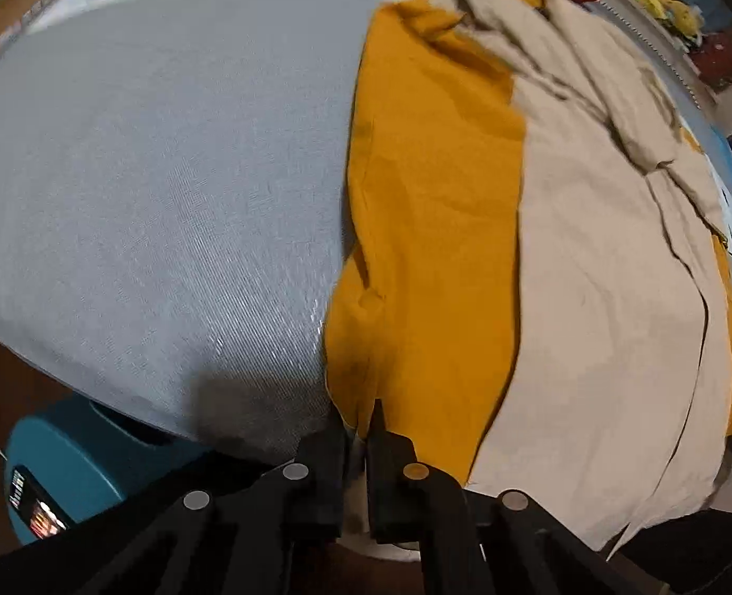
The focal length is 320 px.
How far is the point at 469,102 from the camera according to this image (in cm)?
16.8

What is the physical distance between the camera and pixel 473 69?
18.1 cm

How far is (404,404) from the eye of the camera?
4.88 inches

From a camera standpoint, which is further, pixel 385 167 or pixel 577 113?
pixel 577 113

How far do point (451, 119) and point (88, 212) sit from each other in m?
0.220

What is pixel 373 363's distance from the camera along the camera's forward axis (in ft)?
0.402

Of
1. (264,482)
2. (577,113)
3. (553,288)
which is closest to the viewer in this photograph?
(264,482)

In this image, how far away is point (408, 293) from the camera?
136mm

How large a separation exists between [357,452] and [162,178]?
17.1 centimetres

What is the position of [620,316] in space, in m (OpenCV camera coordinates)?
(0.166, 0.008, 0.162)

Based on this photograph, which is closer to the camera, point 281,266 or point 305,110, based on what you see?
point 281,266

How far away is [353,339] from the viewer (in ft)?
0.413

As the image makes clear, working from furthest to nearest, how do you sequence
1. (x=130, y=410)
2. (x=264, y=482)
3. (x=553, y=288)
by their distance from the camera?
1. (x=553, y=288)
2. (x=130, y=410)
3. (x=264, y=482)

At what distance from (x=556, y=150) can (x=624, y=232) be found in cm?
7.1

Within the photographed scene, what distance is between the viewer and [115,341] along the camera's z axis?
0.124 m

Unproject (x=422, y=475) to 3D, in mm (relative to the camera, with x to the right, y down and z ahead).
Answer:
(14, 44, 71)

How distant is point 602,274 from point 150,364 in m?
0.258

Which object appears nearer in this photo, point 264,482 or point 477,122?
point 264,482

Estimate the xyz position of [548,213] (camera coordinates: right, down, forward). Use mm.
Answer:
(106, -51, 163)

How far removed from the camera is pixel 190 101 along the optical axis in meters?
0.159

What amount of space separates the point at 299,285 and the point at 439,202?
3.05 inches

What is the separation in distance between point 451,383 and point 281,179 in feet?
0.429

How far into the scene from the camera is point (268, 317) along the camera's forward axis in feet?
0.467
